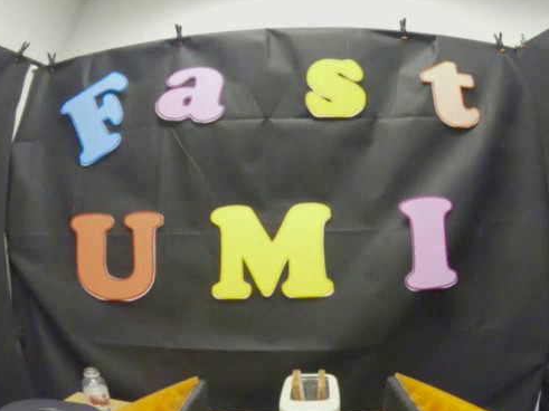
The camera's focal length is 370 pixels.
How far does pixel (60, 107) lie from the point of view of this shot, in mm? 1052 mm
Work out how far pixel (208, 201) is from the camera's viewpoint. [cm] 109.7 cm
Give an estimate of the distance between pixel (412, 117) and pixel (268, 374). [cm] 104.9 cm
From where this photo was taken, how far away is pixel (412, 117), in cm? 114.3 cm
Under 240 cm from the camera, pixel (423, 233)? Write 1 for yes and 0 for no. 1
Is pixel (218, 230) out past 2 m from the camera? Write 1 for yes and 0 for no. 0
